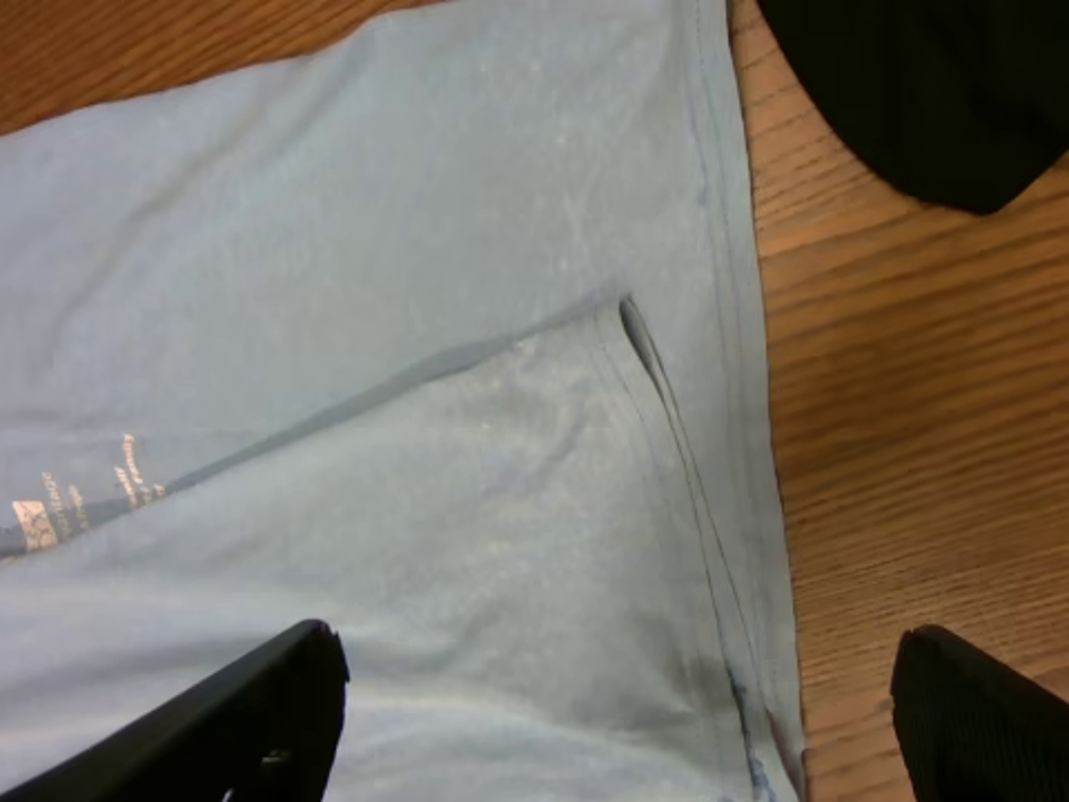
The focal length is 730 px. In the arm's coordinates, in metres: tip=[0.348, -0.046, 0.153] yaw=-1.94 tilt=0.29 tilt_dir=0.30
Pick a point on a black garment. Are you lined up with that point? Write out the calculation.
Black garment: pixel (963, 87)
Going straight down, the gripper lands at: (702, 405)
Offset right in the image ≈ 0.072 m
Offset up in the image ≈ 0.100 m
Image right, in the arm's axes = (cos(yaw), sin(yaw)) = (cos(-1.94), sin(-1.94)) = (-0.361, -0.933)
Image up, in the arm's axes = (-sin(yaw), cos(yaw)) = (0.933, -0.361)
Move = offset right × image right + offset up × image up = 0.072 × (-0.361, -0.933) + 0.100 × (0.933, -0.361) = (0.067, -0.103) m
New position = tip + move = (0.348, -0.046) + (0.067, -0.103) = (0.415, -0.149) m
Length of the move = √(0.067² + (-0.103)²) = 0.123 m
Lined up (within 0.02 m)? 0.123 ≥ 0.02, so no
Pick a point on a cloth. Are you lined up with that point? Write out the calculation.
Cloth: pixel (250, 246)
Going straight down, the gripper lands at: (702, 405)
Offset right in the image ≈ -0.173 m
Offset up in the image ≈ 0.053 m
Image right, in the arm's axes = (cos(yaw), sin(yaw)) = (cos(-1.94), sin(-1.94)) = (-0.361, -0.933)
Image up, in the arm's axes = (-sin(yaw), cos(yaw)) = (0.933, -0.361)
Move = offset right × image right + offset up × image up = -0.173 × (-0.361, -0.933) + 0.053 × (0.933, -0.361) = (0.112, 0.142) m
New position = tip + move = (0.348, -0.046) + (0.112, 0.142) = (0.460, 0.096) m
Length of the move = √(0.112² + 0.142²) = 0.181 m
Lined up (within 0.02 m)? 0.181 ≥ 0.02, so no
